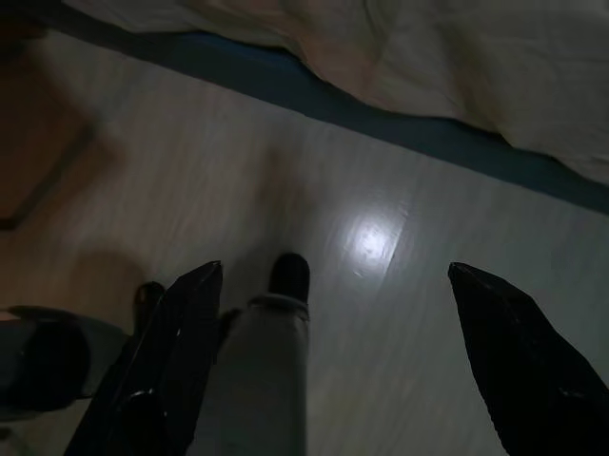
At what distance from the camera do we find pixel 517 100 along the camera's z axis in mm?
332

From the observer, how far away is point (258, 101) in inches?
26.08

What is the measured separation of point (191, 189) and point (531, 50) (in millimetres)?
539

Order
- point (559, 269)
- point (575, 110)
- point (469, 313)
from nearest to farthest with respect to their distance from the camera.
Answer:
point (469, 313)
point (575, 110)
point (559, 269)

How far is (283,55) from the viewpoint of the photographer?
449 mm

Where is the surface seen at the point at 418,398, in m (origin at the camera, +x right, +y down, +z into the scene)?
(0.188, 0.294, 0.644)

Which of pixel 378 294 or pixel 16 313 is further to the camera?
pixel 378 294

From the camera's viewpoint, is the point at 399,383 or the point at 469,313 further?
the point at 399,383

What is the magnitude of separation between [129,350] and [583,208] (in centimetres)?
73.3

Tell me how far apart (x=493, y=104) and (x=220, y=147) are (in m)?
0.452

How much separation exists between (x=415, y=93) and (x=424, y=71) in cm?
3.9

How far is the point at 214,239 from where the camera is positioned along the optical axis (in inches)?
26.27

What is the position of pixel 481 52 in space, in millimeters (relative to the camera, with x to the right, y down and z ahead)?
(133, -129, 291)

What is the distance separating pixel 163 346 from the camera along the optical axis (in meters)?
0.073

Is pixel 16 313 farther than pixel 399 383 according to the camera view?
No

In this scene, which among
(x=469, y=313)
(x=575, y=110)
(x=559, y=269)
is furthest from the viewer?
(x=559, y=269)

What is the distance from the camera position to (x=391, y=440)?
64.6cm

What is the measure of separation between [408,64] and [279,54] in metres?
0.176

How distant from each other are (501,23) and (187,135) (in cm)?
53.6

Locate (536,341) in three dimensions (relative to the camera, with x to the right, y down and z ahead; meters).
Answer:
(0.045, 0.023, 0.075)

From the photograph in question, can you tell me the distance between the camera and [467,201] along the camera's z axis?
64.1 cm

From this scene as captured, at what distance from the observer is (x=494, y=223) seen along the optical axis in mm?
637

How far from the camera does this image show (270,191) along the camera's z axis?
2.178 ft
